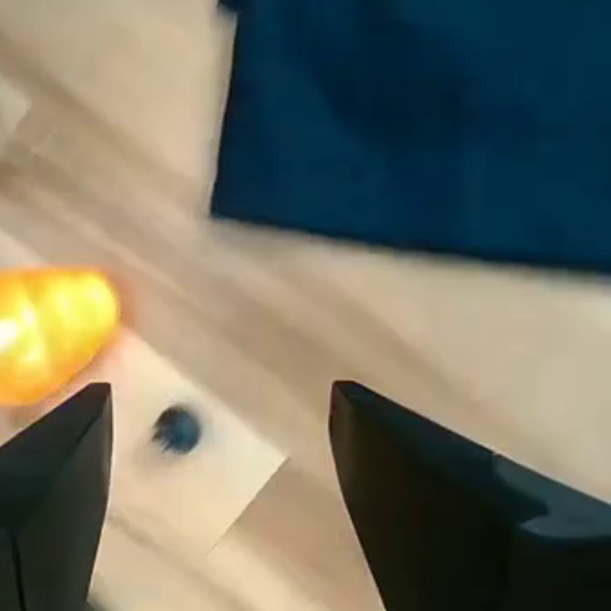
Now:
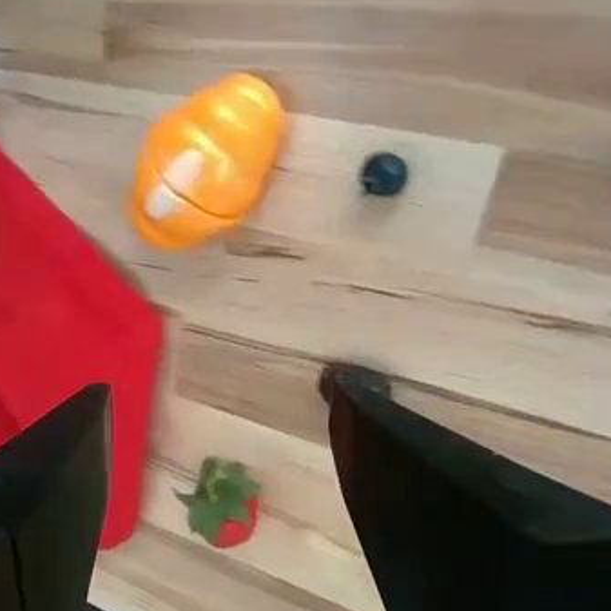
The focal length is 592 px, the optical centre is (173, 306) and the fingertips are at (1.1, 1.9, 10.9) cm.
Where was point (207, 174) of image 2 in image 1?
[17, 350]
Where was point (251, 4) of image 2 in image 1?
[133, 216]
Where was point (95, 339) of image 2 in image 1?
out of view
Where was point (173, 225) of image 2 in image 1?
out of view
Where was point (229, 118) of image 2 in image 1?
[62, 309]
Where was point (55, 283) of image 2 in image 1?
out of view
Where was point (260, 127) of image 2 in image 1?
[87, 332]
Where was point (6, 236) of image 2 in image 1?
out of view
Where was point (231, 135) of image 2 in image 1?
[57, 324]
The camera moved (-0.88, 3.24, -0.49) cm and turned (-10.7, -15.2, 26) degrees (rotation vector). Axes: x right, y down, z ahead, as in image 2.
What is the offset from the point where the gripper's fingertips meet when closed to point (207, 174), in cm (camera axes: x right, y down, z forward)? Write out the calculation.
In image 1: (17, 350)
Lens distortion: small
With the camera's turn undone = (17, 350) rotated by (10.7, 15.2, -26) degrees = (182, 270)
Parallax in y = 270 − 174 = 96 px
Pixels from centre = 270 − 306 = -36 px
Depth = (focal length × move down − pixels from centre × move ahead) ÷ parallax = (592 × 3.24 − (-36) × (-0.49)) ÷ 96 = (1918.08 − 17.64) ÷ 96 = 1900.44 ÷ 96 = 19.8 cm
Right of the camera = (x − centre x) × depth ÷ focal length = (207 − 173) × 19.8 ÷ 592 = 1.1 cm
Down from the camera = (y − centre y) × depth ÷ focal length = (174 − 306) × 19.8 ÷ 592 = -4.4 cm
Offset = (right, down, depth) − fingertips = (1.1, -4.4, 19.8) − (1.1, 1.9, 10.9) = (0.0, -6.3, 8.9) cm
Between the fingers? no
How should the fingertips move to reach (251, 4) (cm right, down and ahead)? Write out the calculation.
In image 1: (133, 216)
Lens distortion: small
With the camera's turn undone = (133, 216) rotated by (10.7, 15.2, -26) degrees = (225, 93)
Parallax in y = 93 − 4 = 89 px
Pixels from centre = 93 − 306 = -213 px
Depth = (focal length × move down − pixels from centre × move ahead) ÷ parallax = (592 × 3.24 − (-213) × (-0.49)) ÷ 89 = (1918.08 − 104.37) ÷ 89 = 1813.71 ÷ 89 = 20.4 cm
Right of the camera = (x − centre x) × depth ÷ focal length = (251 − 173) × 20.4 ÷ 592 = 2.7 cm
Down from the camera = (y − centre y) × depth ÷ focal length = (4 − 306) × 20.4 ÷ 592 = -10.4 cm
Offset = (right, down, depth) − fingertips = (2.7, -10.4, 20.4) − (1.1, 1.9, 10.9) = (1.6, -12.3, 9.5) cm
Between the fingers? no
